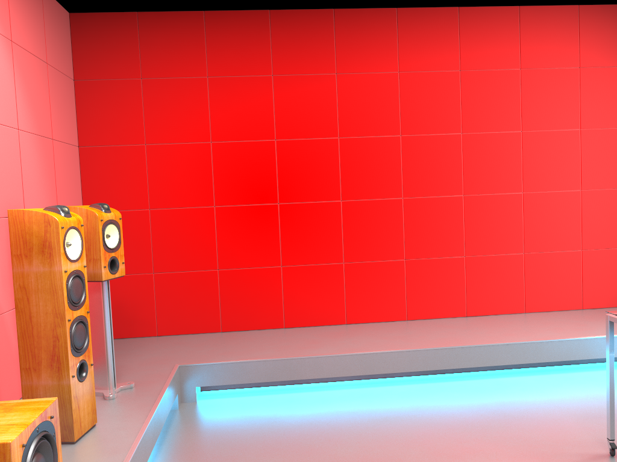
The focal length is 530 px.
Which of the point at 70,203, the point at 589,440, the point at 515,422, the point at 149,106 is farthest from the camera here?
the point at 149,106

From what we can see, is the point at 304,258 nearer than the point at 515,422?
No

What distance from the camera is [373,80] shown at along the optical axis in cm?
422

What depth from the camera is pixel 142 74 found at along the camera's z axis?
4.07 meters

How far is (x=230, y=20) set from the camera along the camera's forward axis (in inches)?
162

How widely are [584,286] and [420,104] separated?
2.05 meters

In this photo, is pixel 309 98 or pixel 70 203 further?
pixel 309 98

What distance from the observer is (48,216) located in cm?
228

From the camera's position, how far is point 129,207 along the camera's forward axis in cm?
412

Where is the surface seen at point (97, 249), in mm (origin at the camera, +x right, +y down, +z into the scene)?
(-1117, 100, 2827)

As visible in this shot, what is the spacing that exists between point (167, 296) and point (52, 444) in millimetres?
2355

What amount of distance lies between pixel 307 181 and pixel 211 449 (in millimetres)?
2159

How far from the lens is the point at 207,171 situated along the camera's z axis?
4155mm

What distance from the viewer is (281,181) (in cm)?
421

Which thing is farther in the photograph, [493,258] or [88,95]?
[493,258]

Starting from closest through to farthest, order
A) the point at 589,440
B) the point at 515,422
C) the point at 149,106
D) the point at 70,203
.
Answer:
the point at 589,440
the point at 515,422
the point at 70,203
the point at 149,106

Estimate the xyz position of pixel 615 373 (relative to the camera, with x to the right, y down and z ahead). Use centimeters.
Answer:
(209, 97, 363)

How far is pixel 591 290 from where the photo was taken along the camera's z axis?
4.47m

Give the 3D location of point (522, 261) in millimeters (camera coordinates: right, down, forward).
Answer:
(1762, 256, 4408)

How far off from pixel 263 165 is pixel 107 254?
163 centimetres

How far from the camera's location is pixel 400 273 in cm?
433

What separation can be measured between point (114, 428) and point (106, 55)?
9.19ft

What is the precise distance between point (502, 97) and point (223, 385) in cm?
310
